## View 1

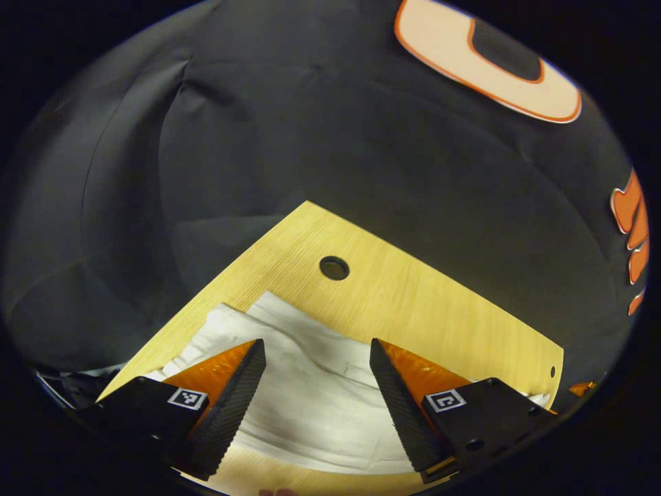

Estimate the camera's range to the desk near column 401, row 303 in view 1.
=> 38.3 cm, roughly.
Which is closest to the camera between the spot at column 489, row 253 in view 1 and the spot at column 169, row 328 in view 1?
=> The spot at column 169, row 328 in view 1.
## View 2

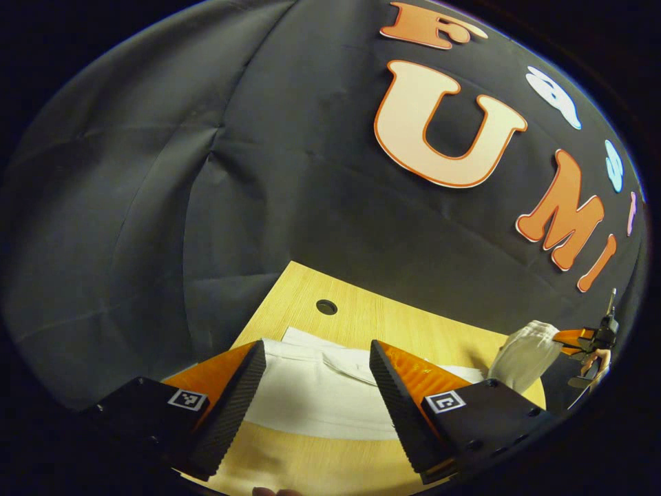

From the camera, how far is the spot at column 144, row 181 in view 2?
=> The depth is 32.6 cm.
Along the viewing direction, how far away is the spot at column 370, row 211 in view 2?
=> The spot at column 370, row 211 in view 2 sits about 41.6 cm away.
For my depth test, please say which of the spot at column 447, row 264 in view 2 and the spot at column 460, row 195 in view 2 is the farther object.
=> The spot at column 447, row 264 in view 2 lies farther out.
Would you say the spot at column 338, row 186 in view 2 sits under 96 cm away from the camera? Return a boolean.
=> True
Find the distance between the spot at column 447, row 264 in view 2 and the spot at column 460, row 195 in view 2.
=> About 17.3 cm, straight-line.
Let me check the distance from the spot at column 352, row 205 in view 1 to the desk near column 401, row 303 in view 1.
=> Close to 23.7 cm.
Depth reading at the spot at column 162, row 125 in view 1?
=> Roughly 27.1 cm.
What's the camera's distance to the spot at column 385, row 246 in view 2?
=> 44.9 cm, roughly.
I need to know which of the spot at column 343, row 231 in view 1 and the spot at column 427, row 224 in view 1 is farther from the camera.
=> Probably the spot at column 343, row 231 in view 1.
